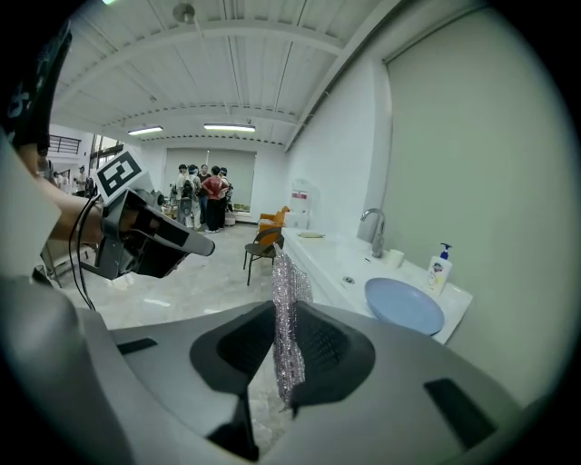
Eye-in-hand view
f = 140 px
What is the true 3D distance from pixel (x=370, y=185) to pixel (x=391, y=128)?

53.2 cm

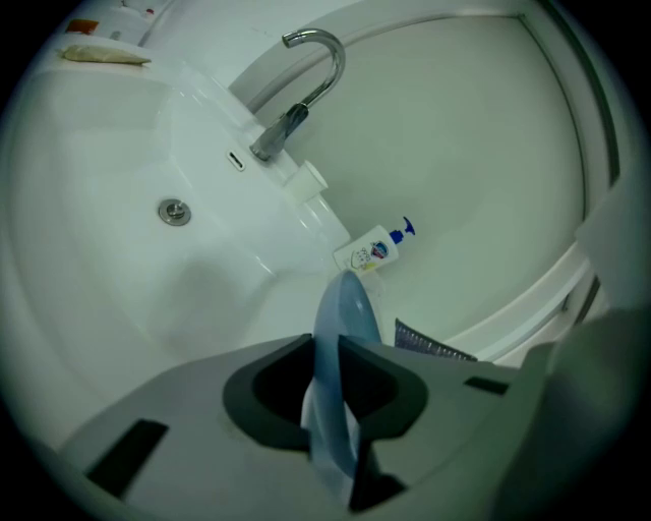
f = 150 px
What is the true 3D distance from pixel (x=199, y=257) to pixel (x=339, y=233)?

31.7 cm

